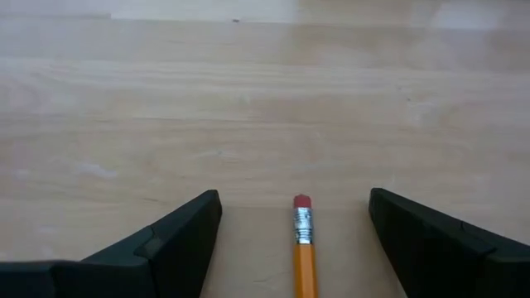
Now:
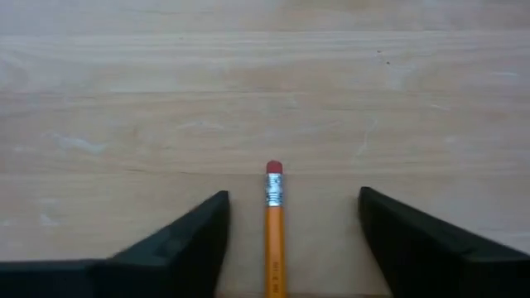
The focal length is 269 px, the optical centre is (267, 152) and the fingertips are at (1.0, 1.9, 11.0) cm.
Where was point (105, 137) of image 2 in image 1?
[119, 164]
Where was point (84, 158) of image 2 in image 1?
[95, 185]
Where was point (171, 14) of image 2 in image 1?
[190, 43]
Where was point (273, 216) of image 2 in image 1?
[305, 255]
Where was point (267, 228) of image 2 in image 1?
[297, 266]
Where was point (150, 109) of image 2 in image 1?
[167, 136]
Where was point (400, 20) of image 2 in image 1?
[415, 60]
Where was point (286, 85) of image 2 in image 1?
[307, 118]
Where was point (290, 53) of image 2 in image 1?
[310, 86]
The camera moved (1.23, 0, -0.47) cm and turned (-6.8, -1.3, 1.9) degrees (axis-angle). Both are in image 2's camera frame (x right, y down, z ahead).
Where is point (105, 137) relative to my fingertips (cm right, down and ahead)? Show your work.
In image 1: (119, 164)
Lens distortion: small
Corrected for the turn = (119, 164) rotated by (6.8, 1.3, -1.9) degrees = (127, 137)
Disparity in x = 127 - 105 = 22 px
Pixels from centre = 127 - 267 = -140 px
Depth = (focal length · move right - pixels from centre · move ahead) / disparity = (269 · 1.23 - (-140) · (-0.47)) / 22 = (330.87 - 65.8) / 22 = 265.07 / 22 = 12.0 cm
Right of the camera = (x - centre x) · depth / focal length = (105 - 267) · 12.0 / 269 = -7.2 cm
Down from the camera = (y - centre y) · depth / focal length = (137 - 152) · 12.0 / 269 = -0.7 cm
Offset = (right, down, depth) - fingertips = (-7.2, -0.7, 12.0) - (1.0, 1.9, 11.0) = (-8.2, -2.6, 1.0) cm
Between the fingers? no
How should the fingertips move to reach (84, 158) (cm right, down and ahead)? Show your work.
In image 1: (95, 185)
Lens distortion: small
Corrected for the turn = (95, 185) rotated by (6.8, 1.3, -1.9) degrees = (106, 158)
Disparity in x = 106 - 84 = 22 px
Pixels from centre = 106 - 267 = -161 px
Depth = (focal length · move right - pixels from centre · move ahead) / disparity = (269 · 1.23 - (-161) · (-0.47)) / 22 = (330.87 - 75.67) / 22 = 255.2 / 22 = 11.6 cm
Right of the camera = (x - centre x) · depth / focal length = (84 - 267) · 11.6 / 269 = -7.9 cm
Down from the camera = (y - centre y) · depth / focal length = (158 - 152) · 11.6 / 269 = 0.3 cm
Offset = (right, down, depth) - fingertips = (-7.9, 0.3, 11.6) - (1.0, 1.9, 11.0) = (-8.9, -1.6, 0.6) cm
Between the fingers? no
